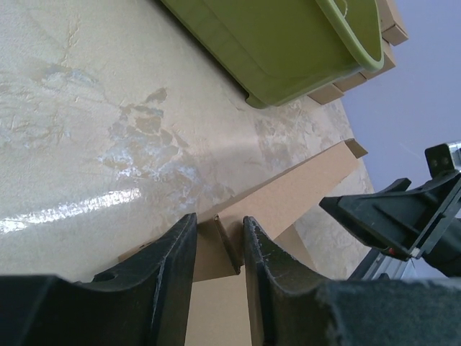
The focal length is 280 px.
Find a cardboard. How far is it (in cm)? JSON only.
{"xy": [328, 93], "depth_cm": 56.5}
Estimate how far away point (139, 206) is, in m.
0.25
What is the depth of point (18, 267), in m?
0.18
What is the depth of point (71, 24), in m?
0.25
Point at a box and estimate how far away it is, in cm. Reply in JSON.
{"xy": [394, 34], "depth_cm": 46.5}
